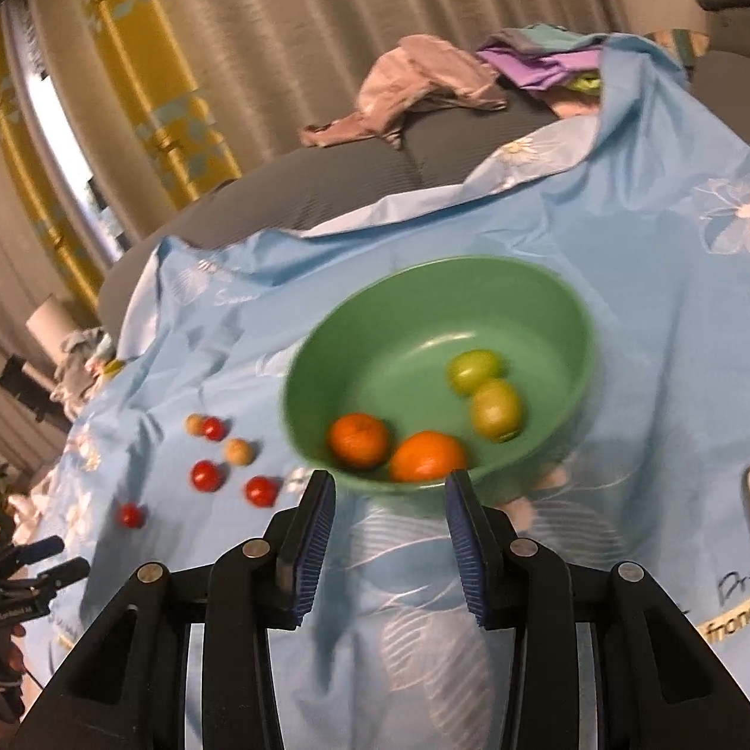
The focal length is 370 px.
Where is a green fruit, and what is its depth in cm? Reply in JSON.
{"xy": [472, 367], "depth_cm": 27.2}
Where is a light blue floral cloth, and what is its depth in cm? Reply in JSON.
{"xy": [690, 333], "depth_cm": 21.8}
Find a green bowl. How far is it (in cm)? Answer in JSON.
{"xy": [380, 354], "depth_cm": 32.3}
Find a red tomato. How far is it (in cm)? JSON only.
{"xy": [261, 491], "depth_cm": 26.5}
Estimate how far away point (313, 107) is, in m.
0.791
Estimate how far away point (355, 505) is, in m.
0.247
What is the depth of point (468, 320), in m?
0.309
